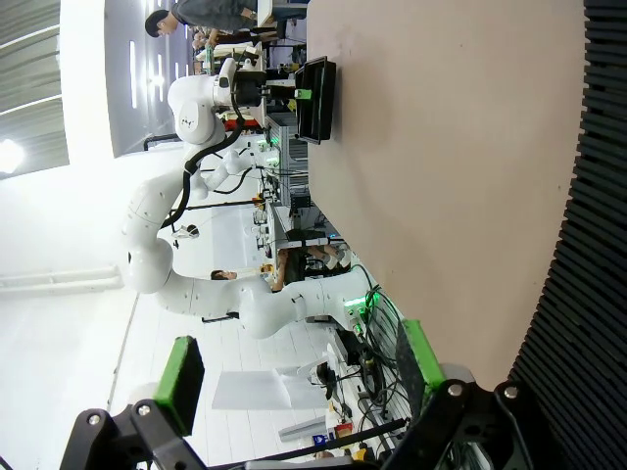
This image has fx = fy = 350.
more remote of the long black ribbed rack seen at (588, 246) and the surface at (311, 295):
surface at (311, 295)
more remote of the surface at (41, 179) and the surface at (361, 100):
surface at (41, 179)
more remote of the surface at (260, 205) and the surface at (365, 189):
surface at (260, 205)
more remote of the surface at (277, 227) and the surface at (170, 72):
surface at (170, 72)
